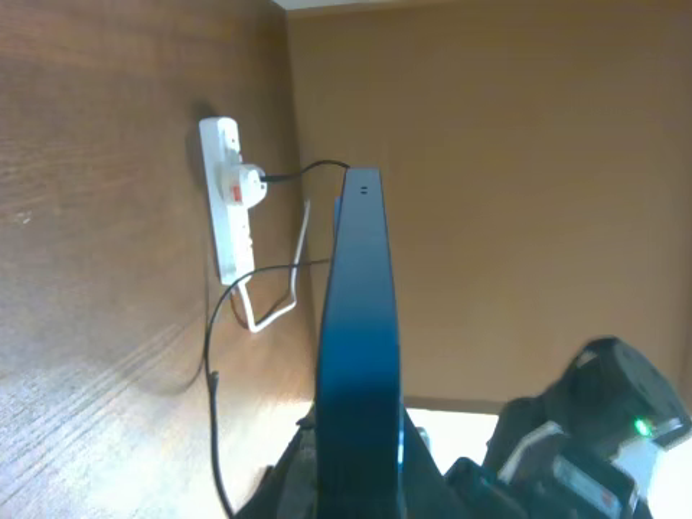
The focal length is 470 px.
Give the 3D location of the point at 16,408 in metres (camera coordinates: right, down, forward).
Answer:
(-0.215, 0.098, 0.315)

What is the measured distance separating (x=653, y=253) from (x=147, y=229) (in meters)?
0.880

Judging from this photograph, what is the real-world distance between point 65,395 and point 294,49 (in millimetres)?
765

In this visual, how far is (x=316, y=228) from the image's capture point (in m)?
0.997

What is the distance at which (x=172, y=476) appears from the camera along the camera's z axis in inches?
19.23

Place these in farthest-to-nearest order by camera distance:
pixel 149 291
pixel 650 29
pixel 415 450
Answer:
1. pixel 650 29
2. pixel 149 291
3. pixel 415 450

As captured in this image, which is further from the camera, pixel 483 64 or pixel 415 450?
pixel 483 64

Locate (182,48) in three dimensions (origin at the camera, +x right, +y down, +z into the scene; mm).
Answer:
(-180, -233, 523)

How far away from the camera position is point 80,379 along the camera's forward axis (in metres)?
0.370

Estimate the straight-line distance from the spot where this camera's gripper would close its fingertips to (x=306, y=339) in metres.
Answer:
0.908

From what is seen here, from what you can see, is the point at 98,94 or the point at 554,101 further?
the point at 554,101

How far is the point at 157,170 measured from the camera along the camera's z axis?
0.476 m

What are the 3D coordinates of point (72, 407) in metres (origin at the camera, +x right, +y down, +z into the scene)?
(-0.206, 0.112, 0.361)

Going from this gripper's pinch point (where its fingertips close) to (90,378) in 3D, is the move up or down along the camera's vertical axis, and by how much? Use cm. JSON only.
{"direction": "down", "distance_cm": 6.1}

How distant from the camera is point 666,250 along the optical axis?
0.858 meters

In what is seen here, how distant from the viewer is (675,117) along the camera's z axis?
0.803 meters

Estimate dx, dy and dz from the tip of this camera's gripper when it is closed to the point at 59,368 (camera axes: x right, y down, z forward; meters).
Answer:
(-0.212, 0.046, 0.255)

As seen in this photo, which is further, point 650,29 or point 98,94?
point 650,29

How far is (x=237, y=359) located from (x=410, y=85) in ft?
1.929

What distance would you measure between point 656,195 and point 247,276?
0.753 meters

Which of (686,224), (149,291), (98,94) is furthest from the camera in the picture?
(686,224)

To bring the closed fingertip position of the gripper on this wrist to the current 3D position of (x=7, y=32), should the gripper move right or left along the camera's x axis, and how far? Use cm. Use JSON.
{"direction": "left", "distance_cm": 22.4}

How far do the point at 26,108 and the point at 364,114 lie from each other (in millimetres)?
665

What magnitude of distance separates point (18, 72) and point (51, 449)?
0.261 metres

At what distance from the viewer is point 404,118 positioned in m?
0.900

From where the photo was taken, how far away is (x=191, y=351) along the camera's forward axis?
20.91 inches

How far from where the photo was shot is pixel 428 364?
1.020m
